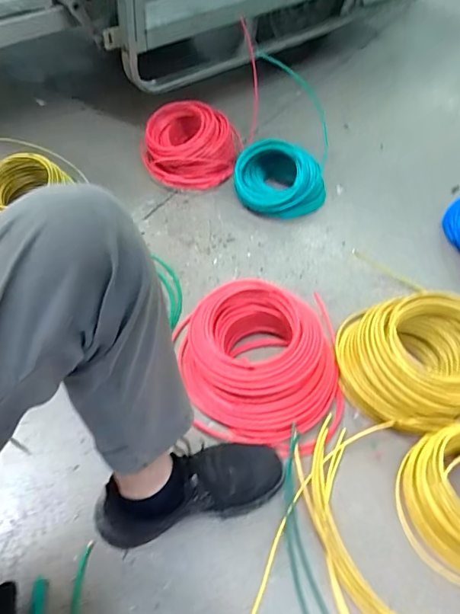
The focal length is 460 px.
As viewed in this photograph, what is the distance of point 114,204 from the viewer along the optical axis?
35.6 centimetres

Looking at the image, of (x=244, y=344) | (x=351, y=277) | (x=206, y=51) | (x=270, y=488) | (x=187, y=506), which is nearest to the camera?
(x=187, y=506)

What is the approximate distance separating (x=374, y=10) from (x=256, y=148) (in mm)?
994

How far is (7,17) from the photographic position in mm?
1016

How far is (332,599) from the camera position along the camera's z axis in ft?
2.072

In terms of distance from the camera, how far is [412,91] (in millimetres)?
1345

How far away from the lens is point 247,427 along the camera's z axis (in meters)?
0.750

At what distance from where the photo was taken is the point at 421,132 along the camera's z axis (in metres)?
1.219

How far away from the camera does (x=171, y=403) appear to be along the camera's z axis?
1.714 feet

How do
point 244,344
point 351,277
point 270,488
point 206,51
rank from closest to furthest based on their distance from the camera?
point 270,488 → point 244,344 → point 351,277 → point 206,51

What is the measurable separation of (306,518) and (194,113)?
37.83 inches

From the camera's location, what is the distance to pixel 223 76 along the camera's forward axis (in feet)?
4.351

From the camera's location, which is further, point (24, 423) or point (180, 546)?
point (24, 423)

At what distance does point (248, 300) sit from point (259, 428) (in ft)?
0.732

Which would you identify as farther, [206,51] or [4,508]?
[206,51]

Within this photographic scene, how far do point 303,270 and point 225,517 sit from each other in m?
0.538

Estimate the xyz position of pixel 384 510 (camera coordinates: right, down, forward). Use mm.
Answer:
(239, 313, 707)

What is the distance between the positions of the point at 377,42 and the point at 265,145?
988 mm

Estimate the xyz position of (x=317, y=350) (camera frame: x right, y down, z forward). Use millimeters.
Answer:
(144, 73, 760)

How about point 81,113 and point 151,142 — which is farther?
point 81,113

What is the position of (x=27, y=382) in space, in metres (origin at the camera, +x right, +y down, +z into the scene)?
(-0.153, 0.057, 0.345)

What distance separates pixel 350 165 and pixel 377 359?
633mm

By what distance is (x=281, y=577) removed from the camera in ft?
2.129
